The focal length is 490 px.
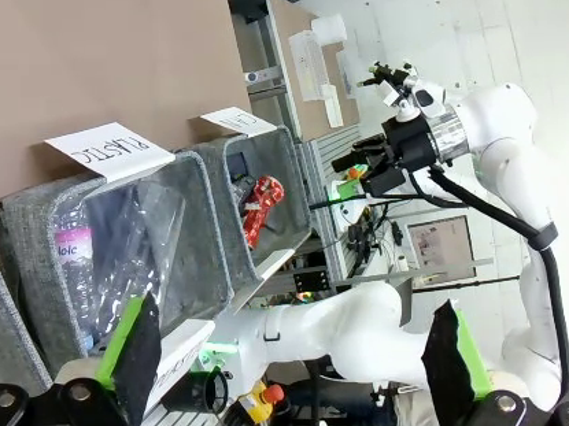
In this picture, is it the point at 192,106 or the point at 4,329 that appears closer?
the point at 4,329

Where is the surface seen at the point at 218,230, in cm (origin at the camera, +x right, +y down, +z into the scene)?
(-8.6, 2.3, 64.5)

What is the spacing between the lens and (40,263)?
39.6 centimetres

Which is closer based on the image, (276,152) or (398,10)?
(276,152)

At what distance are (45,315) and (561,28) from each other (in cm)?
300.3

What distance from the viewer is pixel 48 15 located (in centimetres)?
52.5

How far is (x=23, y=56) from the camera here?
48.3 cm

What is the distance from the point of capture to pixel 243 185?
885 mm

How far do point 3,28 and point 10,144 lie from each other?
0.13m

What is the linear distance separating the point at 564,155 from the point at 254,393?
2.52m

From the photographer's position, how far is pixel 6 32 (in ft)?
1.50

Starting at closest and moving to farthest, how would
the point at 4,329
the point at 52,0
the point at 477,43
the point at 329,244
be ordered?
the point at 4,329 < the point at 52,0 < the point at 329,244 < the point at 477,43

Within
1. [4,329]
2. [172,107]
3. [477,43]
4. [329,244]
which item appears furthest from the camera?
[477,43]

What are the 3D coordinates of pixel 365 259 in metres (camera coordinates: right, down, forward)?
(0.366, 0.211, 2.207)

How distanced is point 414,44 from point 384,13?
26.1 centimetres

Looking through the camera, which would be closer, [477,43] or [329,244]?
[329,244]

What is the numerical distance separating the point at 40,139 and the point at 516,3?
282.4 cm

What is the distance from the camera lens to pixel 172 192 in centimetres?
65.5

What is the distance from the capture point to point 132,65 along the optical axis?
68.5 cm

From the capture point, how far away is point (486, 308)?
2994 mm

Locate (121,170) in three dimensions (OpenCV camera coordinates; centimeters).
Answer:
(-16.2, -4.2, 47.4)

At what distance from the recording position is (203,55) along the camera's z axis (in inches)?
35.48

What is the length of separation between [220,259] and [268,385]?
0.51m
